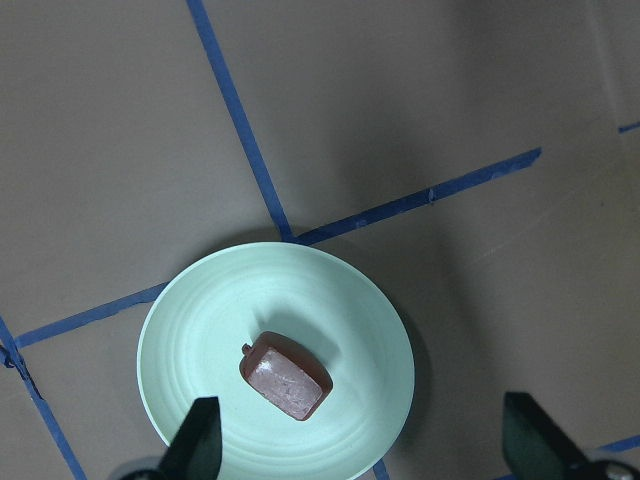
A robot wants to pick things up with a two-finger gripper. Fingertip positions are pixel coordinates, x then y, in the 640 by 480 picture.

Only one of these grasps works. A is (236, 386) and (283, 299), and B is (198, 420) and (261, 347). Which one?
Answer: A

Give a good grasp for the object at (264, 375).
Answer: [[262, 403], [329, 329]]

